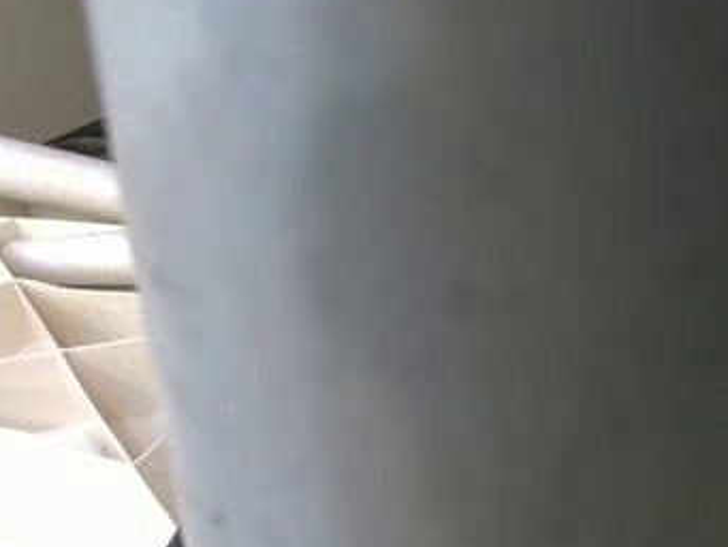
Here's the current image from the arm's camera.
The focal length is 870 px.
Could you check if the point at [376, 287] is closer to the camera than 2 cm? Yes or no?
no
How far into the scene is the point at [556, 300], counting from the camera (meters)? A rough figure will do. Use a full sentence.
Measured from the camera, the point at [556, 300] is 0.04 m away.
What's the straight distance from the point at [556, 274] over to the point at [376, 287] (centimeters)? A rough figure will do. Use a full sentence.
distance from the point at [556, 274] to the point at [376, 287] is roughly 1 cm
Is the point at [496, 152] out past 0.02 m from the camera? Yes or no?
yes
